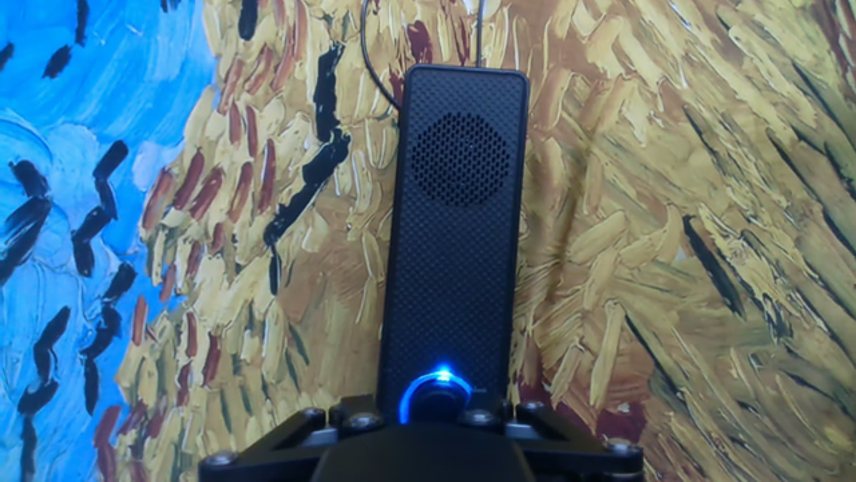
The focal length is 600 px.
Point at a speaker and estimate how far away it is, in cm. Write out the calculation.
Pixel: (462, 146)
Edge pixels: (391, 242), (515, 251)
Size in pixels = √((515 − 391)² + (251 − 242)²) = 124 px
Actual size ≈ 5.6 cm
Distance = focal length × actual size / size in pixels = 600 × 5.6 / 124 = 27.1 cm
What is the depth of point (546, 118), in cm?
33.3
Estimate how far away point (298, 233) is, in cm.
32.2
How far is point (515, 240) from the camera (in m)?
0.275
